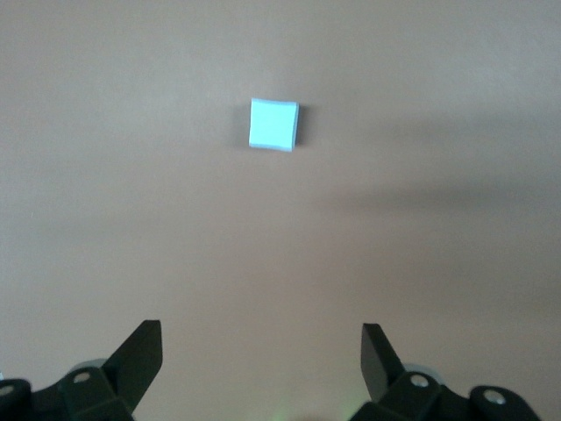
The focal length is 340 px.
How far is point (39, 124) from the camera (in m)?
0.540
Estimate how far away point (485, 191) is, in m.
0.501
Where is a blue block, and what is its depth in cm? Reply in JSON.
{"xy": [273, 124], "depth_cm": 46.2}
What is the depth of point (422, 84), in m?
0.469
